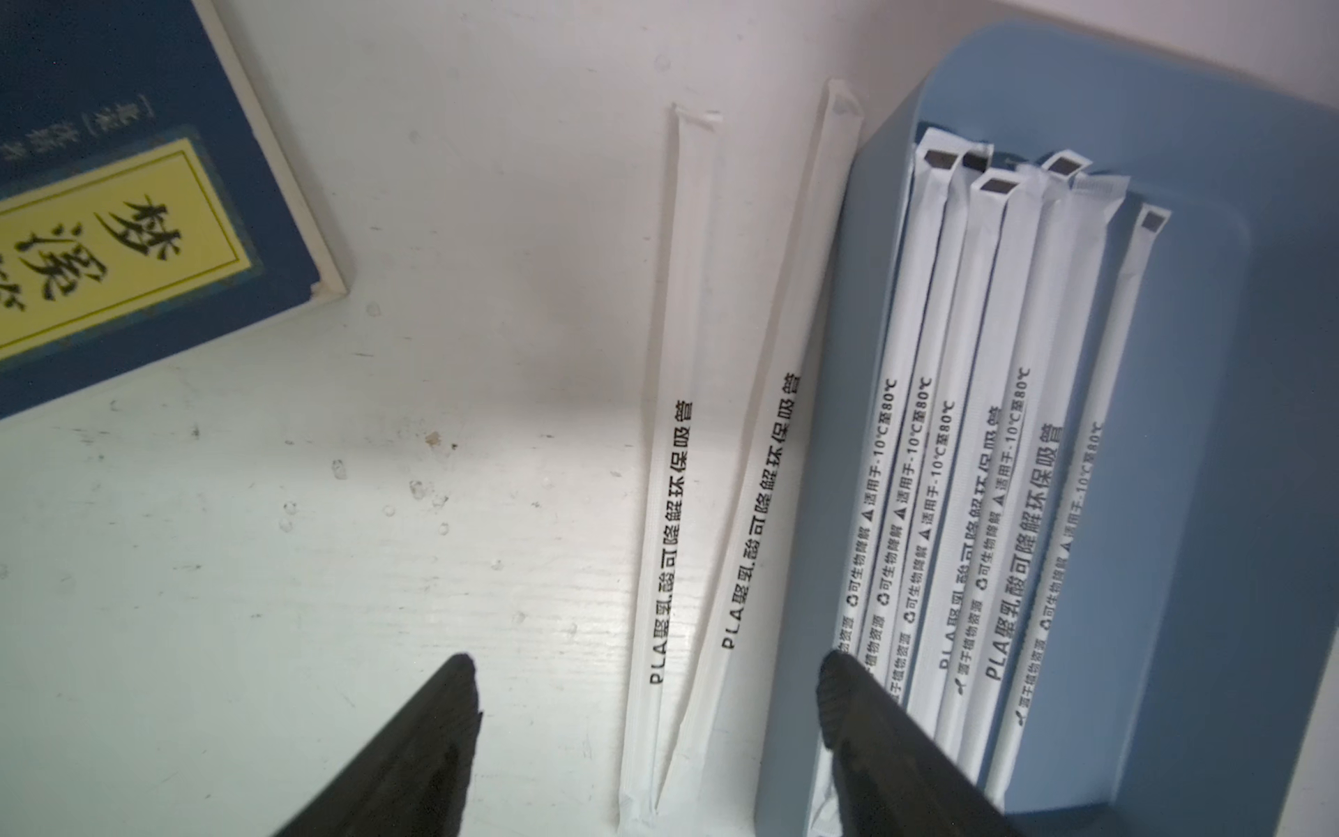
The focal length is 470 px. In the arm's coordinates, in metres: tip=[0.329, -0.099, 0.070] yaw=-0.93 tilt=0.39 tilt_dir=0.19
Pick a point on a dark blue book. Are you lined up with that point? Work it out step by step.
Dark blue book: pixel (109, 217)
Spot straight below the gripper: (630, 551)
Offset right in the image ~ -0.125 m
Offset up in the image ~ 0.092 m
Image right, in the arm's axes = (cos(yaw), sin(yaw)) = (cos(-0.93), sin(-0.93)) = (0.598, -0.802)
Image up, in the arm's axes = (-sin(yaw), cos(yaw)) = (0.802, 0.598)
Move = offset right * image right + offset up * image up = -0.125 * (0.598, -0.802) + 0.092 * (0.802, 0.598) = (-0.001, 0.155) m
New position = tip + move = (0.329, -0.099) + (-0.001, 0.155) = (0.328, 0.056) m
Length of the move = sqrt((-0.001)**2 + 0.155**2) = 0.155 m
Lined up (within 0.02 m)? 0.155 >= 0.02, so no
